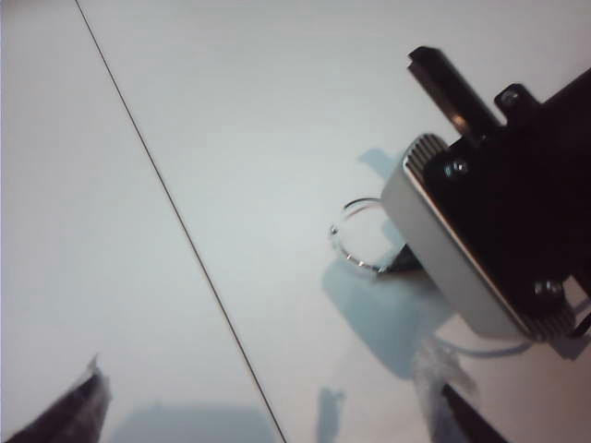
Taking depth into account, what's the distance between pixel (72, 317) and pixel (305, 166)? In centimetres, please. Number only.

17.8

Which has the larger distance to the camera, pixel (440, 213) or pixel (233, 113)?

pixel (233, 113)

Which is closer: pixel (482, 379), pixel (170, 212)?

pixel (482, 379)

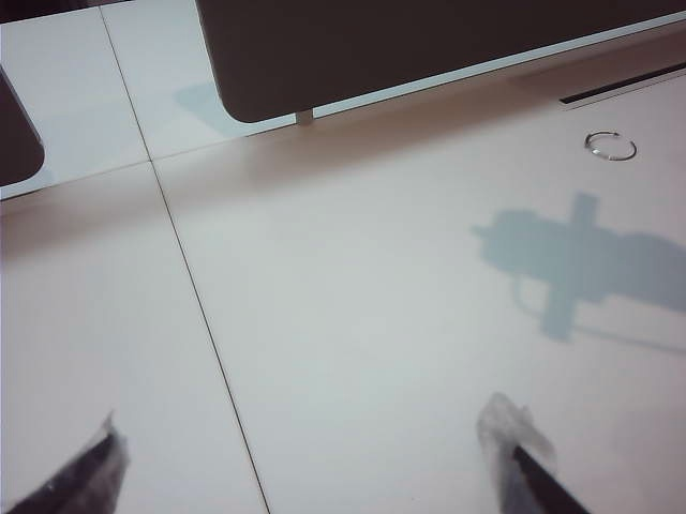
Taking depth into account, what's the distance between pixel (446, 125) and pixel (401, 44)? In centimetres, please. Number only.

11.8

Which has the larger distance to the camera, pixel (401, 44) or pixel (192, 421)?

pixel (401, 44)

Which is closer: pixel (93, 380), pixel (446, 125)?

pixel (93, 380)

